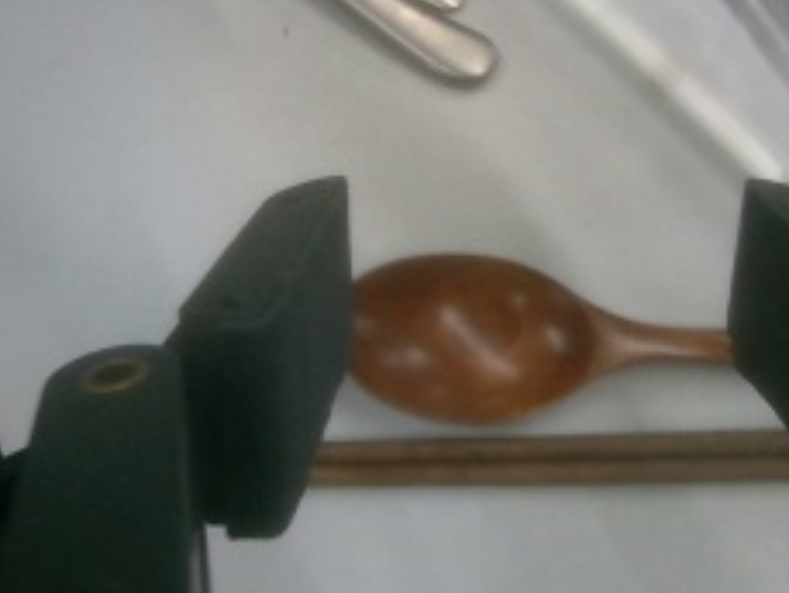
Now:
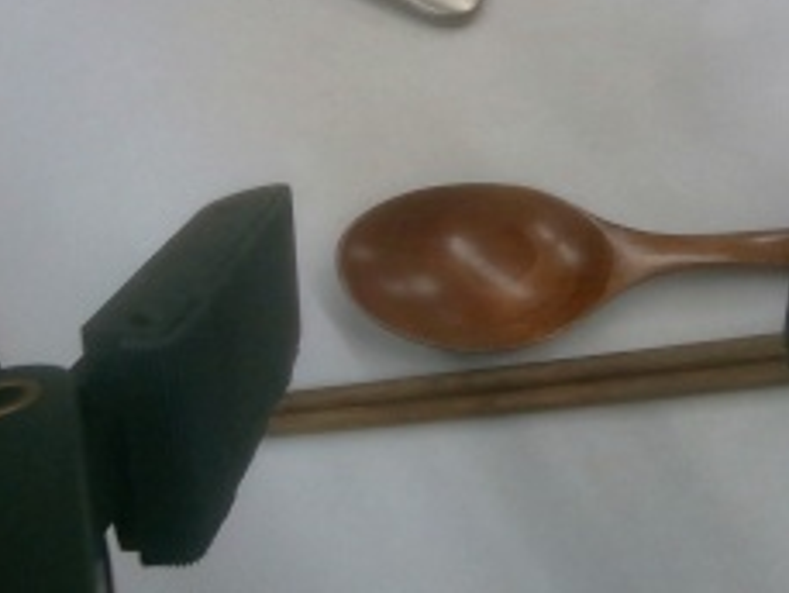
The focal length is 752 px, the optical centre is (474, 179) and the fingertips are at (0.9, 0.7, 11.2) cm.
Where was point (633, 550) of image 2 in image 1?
out of view
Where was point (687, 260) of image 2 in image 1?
[664, 351]
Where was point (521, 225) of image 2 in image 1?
[511, 299]
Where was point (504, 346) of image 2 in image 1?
[483, 421]
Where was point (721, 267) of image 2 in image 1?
[695, 361]
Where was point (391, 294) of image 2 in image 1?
[381, 360]
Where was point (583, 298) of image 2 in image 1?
[563, 379]
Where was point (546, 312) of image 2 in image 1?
[525, 389]
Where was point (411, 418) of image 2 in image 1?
[386, 482]
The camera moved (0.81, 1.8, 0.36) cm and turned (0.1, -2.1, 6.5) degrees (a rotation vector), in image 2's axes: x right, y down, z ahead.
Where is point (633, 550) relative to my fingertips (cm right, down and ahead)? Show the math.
Same point in image 1: out of view, so can't triangulate
Depth ≈ 16.9 cm
Right of the camera = (x - centre x) * depth / focal length = (633 - 474) * 16.9 / 752 = 3.6 cm
Down from the camera = (y - centre y) * depth / focal length = (550 - 179) * 16.9 / 752 = 8.3 cm
From the fingertips = (right, down, depth) - fingertips = (3.6, 8.3, 16.9) - (0.9, 0.7, 11.2) = (2.7, 7.6, 5.7) cm
Between the fingers? no
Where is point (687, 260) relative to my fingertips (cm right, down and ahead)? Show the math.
Same point in image 1: (664, 351)
Lens distortion: small
Without the rotation = (664, 351) rotated by (-0.1, 2.1, -6.5) degrees = (712, 330)
Disparity in y = 330 - 260 = 70 px
Pixels from centre = 330 - 179 = 151 px
Depth = (focal length * move down - pixels from centre * move ahead) / disparity = (752 * 1.8 - 151 * 0.36) / 70 = (1353.6 - 54.36) / 70 = 1299.24 / 70 = 18.6 cm
Right of the camera = (x - centre x) * depth / focal length = (687 - 474) * 18.6 / 752 = 5.3 cm
Down from the camera = (y - centre y) * depth / focal length = (260 - 179) * 18.6 / 752 = 2.0 cm
From the fingertips = (right, down, depth) - fingertips = (5.3, 2.0, 18.6) - (0.9, 0.7, 11.2) = (4.4, 1.3, 7.4) cm
Between the fingers? no
